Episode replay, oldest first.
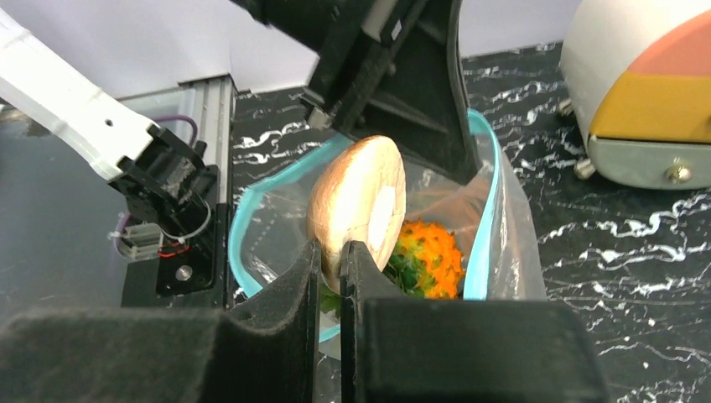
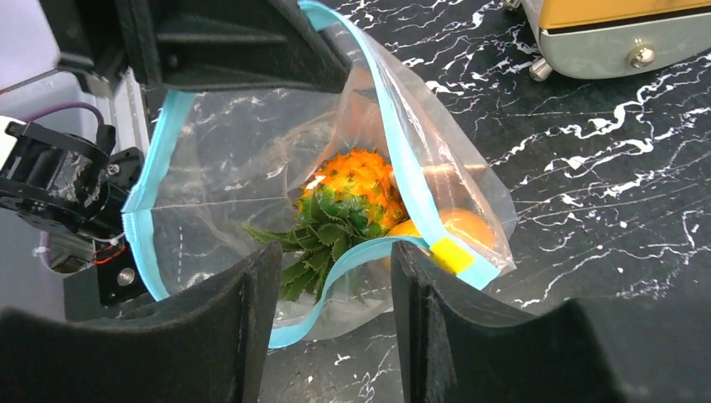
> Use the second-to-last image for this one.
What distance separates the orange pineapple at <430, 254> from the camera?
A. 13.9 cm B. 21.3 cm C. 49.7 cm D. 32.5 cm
D.
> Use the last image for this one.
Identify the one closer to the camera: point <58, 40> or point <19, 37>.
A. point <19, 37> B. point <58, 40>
B.
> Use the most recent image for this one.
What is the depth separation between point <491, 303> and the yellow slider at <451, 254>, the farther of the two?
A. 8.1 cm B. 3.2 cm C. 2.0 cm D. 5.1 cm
D.
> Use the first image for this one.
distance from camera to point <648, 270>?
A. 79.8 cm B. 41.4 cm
B.
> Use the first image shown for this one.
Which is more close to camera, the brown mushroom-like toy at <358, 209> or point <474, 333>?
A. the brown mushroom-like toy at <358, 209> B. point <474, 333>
B.
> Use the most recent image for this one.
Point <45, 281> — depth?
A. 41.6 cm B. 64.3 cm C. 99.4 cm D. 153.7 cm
A.
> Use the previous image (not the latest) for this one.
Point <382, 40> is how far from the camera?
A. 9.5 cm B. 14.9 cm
B.
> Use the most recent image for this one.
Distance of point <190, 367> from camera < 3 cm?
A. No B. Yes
A.
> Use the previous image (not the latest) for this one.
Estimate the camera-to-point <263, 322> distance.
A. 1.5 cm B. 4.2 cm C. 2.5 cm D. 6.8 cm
D.
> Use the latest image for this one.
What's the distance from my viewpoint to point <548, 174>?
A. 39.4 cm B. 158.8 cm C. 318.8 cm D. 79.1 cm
A.
